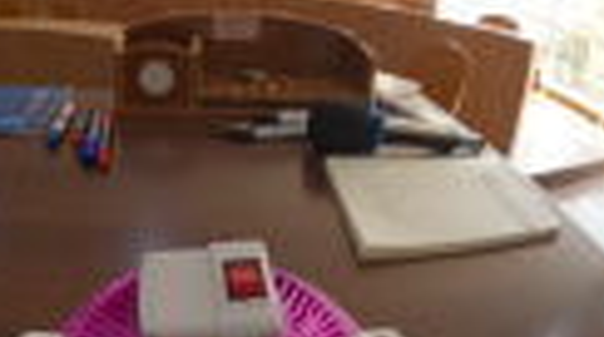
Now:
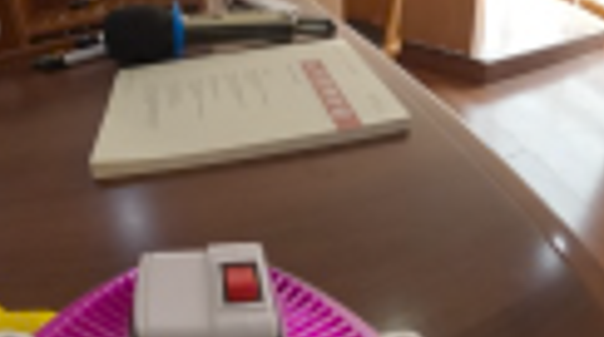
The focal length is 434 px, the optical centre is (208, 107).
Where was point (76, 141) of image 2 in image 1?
[319, 220]
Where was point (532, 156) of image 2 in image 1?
hidden
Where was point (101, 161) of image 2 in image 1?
[370, 243]
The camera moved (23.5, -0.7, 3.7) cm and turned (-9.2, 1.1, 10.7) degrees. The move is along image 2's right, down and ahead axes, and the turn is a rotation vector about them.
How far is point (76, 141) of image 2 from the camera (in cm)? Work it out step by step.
Same point in image 1: (319, 220)
Lens distortion: too large to triangulate
Depth ≈ 38.4 cm
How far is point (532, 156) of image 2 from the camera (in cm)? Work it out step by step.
Same point in image 1: hidden, so can't triangulate
Depth ≈ 158.3 cm
